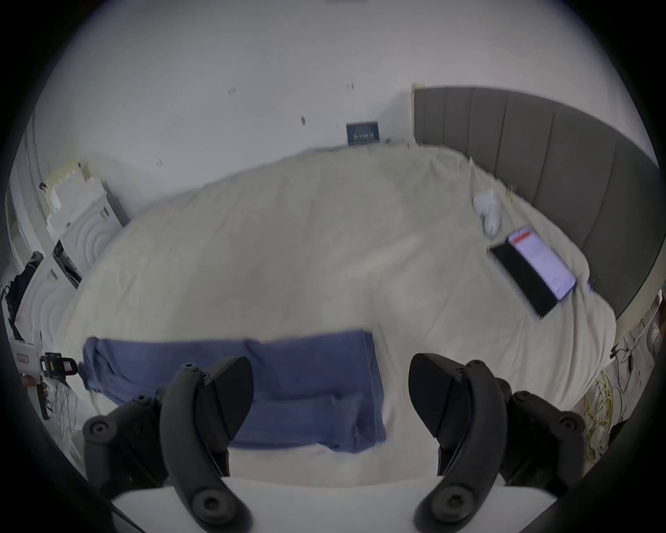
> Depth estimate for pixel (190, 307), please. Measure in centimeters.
About 28.9 cm.
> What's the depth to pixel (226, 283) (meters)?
It's 0.315 m away.
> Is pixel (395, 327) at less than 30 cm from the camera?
yes
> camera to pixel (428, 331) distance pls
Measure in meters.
Depth: 0.214 m.
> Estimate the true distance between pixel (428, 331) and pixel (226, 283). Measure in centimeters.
Roughly 32.4 cm in a straight line.
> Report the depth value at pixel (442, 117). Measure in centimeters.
It's 54.5 cm away.
